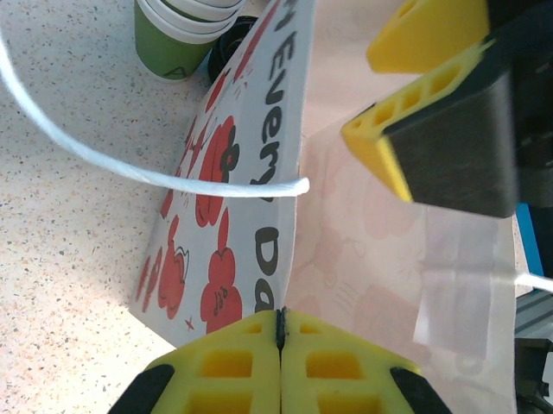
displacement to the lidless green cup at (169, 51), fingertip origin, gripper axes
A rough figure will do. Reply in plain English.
Looks like 4 inches left, 2 inches up and 10 inches forward.
